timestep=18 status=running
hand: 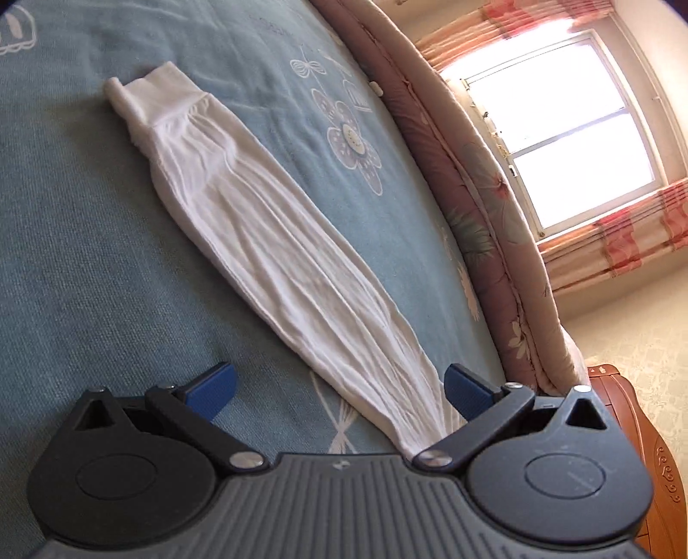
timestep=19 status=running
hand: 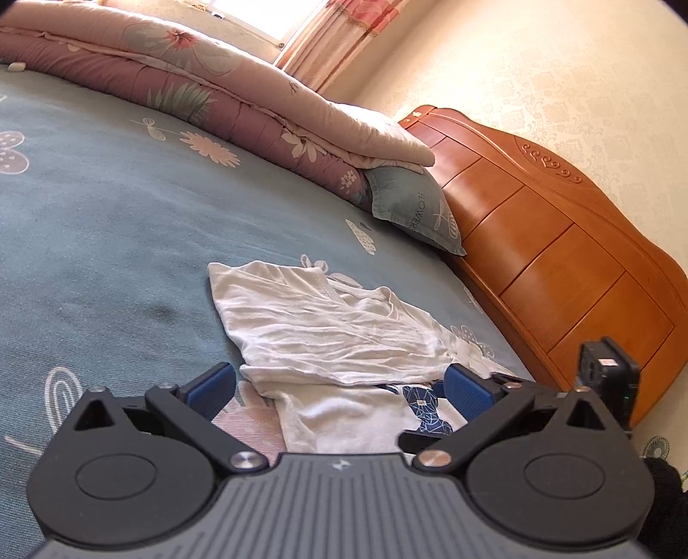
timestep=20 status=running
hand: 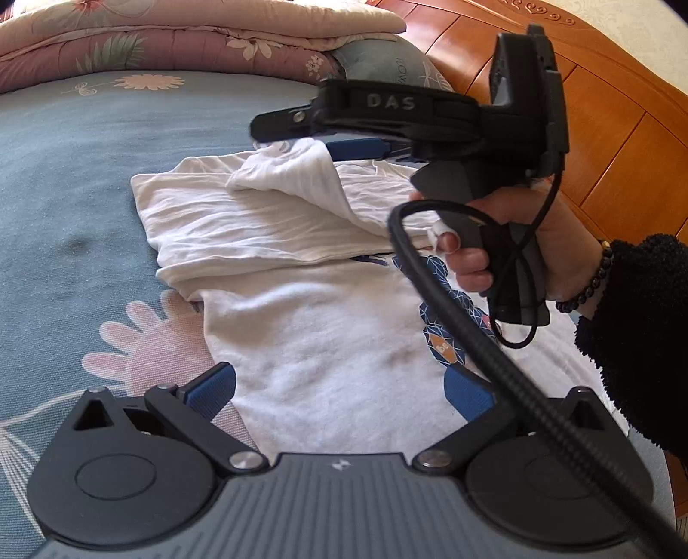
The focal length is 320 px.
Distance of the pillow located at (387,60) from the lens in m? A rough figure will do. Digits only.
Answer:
0.71
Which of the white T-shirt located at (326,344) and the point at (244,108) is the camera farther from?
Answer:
point at (244,108)
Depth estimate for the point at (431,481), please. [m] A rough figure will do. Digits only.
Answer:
0.05
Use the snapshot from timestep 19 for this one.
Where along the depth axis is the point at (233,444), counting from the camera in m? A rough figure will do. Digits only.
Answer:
0.07
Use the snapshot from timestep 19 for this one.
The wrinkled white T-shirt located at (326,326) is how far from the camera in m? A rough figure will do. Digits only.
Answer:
0.38
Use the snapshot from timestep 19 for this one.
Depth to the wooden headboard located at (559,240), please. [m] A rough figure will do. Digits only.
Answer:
0.91
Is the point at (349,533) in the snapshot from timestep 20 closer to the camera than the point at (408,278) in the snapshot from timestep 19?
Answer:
Yes.
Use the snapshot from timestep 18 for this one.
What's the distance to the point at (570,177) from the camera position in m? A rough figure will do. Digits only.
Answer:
1.94
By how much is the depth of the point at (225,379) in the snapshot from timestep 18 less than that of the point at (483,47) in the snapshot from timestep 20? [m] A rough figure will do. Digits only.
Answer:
0.67
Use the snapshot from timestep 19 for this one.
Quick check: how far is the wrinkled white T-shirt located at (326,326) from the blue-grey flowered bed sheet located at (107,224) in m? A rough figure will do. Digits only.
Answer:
0.27
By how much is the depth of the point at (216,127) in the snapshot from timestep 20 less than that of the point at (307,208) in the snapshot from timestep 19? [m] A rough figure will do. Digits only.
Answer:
0.29
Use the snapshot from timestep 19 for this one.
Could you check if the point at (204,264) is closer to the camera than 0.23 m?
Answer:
No.
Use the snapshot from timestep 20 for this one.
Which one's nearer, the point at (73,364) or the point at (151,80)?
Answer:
point at (73,364)
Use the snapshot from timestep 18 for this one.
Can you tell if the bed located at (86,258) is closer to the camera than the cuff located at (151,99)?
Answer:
Yes.
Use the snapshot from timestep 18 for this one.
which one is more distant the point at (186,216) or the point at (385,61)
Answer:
point at (385,61)
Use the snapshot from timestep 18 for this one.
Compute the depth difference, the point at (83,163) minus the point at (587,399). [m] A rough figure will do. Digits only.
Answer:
0.03
